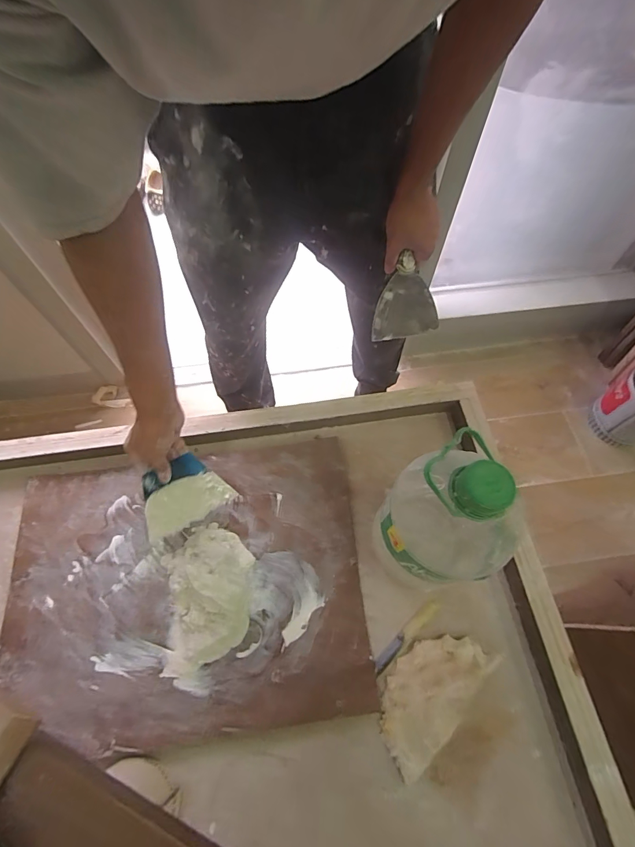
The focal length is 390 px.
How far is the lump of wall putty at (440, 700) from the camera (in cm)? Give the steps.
Opposite edges: (497, 655), (405, 783)
True span across the view ≈ 21.5 cm
Apparent span = √((497 − 405)² + (783 − 655)²) = 158 px
Depth = focal length × true span / apparent span = 390 × 21.5 / 158 = 53.1 cm
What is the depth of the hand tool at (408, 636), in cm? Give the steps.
Opposite edges: (437, 601), (374, 670)
True span across the view ≈ 13.8 cm
Apparent span = √((437 − 374)² + (670 − 601)²) = 93 px
Depth = focal length × true span / apparent span = 390 × 13.8 / 93 = 57.9 cm
